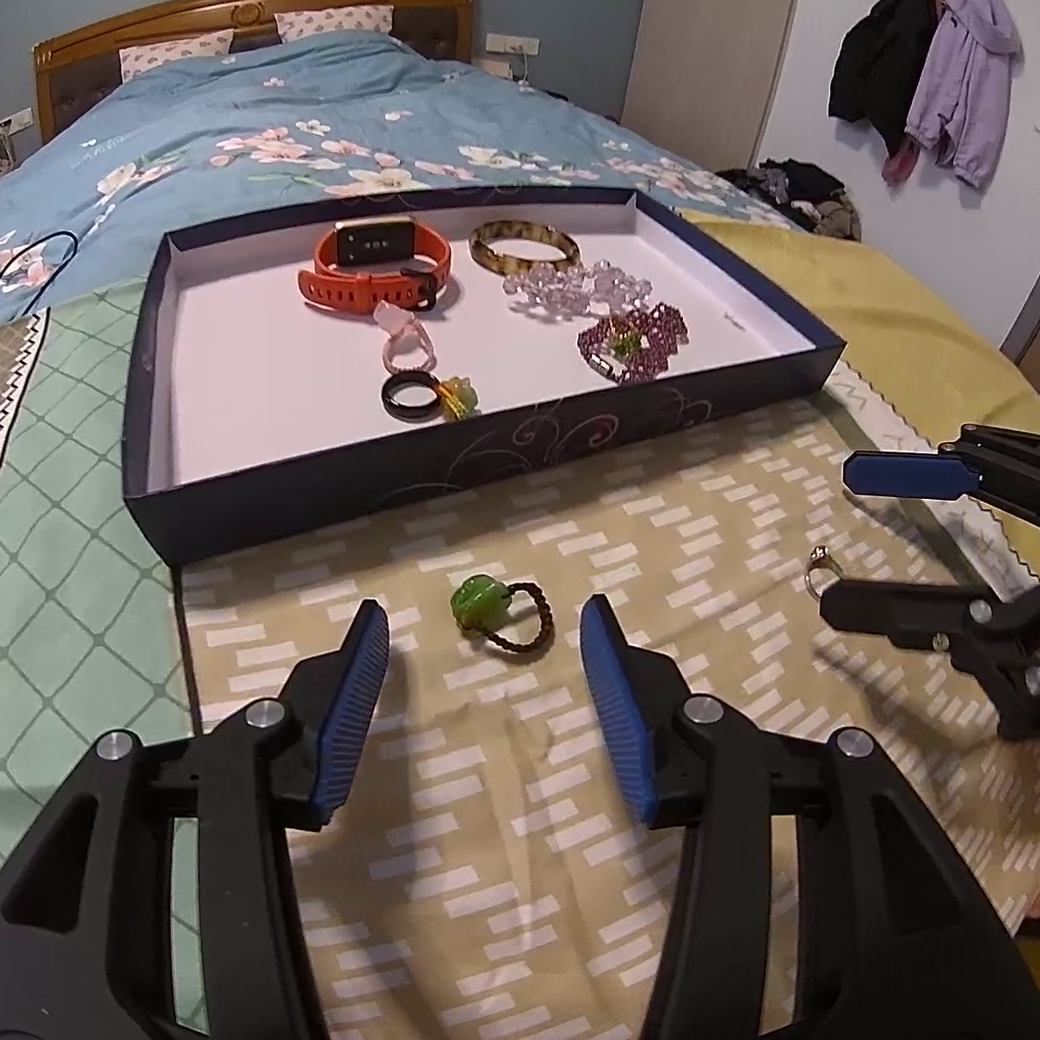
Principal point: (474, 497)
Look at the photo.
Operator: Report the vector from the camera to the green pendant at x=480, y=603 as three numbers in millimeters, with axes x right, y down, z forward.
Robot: (-1, 32, 131)
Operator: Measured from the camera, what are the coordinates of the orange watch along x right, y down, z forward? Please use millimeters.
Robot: (-57, -119, 246)
